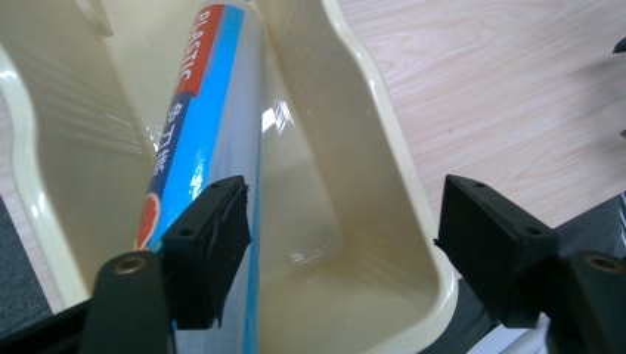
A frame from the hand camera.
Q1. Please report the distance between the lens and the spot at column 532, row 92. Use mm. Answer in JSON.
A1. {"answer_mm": 365}

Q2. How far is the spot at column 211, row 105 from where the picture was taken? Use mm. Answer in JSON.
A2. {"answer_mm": 170}

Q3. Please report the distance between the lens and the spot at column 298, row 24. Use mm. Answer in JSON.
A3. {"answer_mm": 224}

